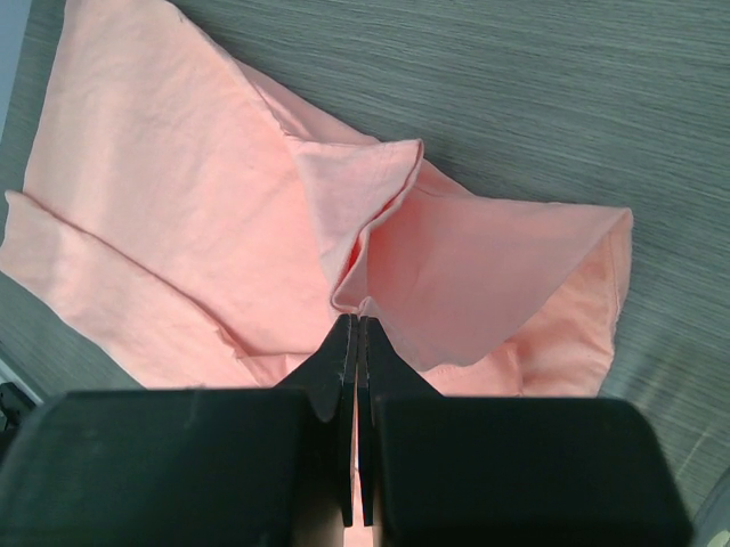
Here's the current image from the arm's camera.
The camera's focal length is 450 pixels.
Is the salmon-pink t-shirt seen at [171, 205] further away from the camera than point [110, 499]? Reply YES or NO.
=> YES
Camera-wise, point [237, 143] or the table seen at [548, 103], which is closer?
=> the table seen at [548, 103]
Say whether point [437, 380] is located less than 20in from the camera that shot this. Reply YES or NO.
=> YES
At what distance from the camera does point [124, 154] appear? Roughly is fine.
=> roughly 45cm
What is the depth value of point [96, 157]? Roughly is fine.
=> roughly 47cm
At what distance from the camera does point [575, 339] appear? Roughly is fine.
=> roughly 26cm
